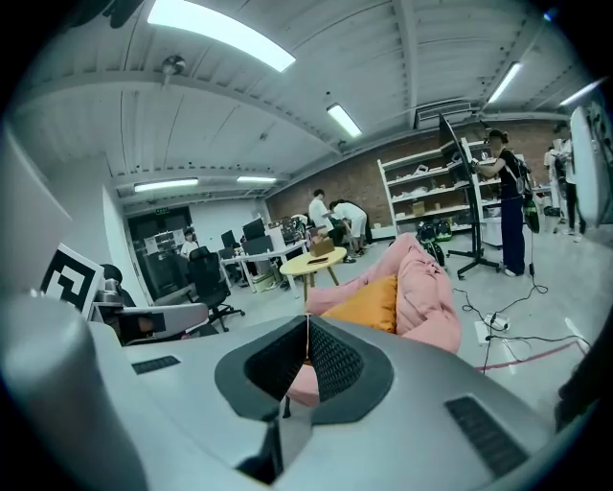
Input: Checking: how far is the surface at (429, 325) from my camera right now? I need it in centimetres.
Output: 15.8 centimetres
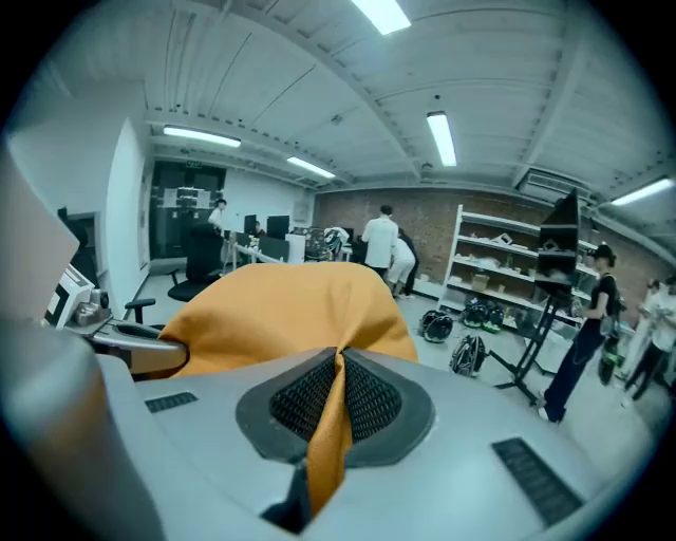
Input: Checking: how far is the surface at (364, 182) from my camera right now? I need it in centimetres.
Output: 407.4 centimetres
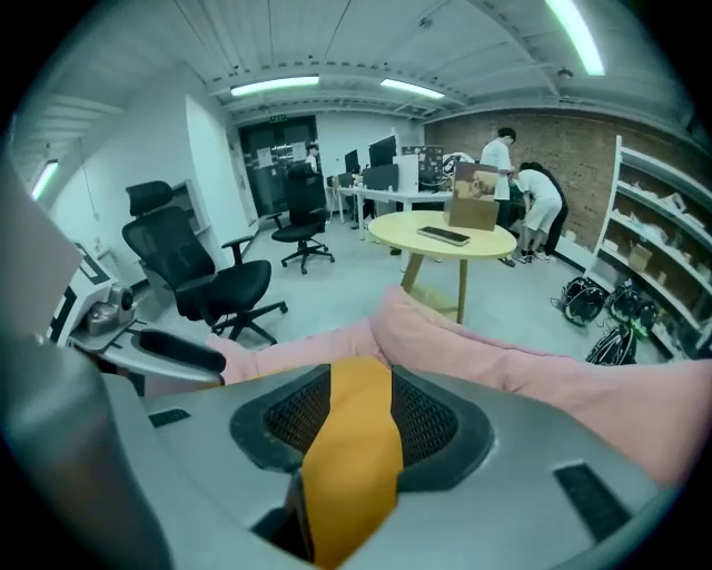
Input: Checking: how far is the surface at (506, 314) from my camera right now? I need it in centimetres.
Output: 108.0 centimetres
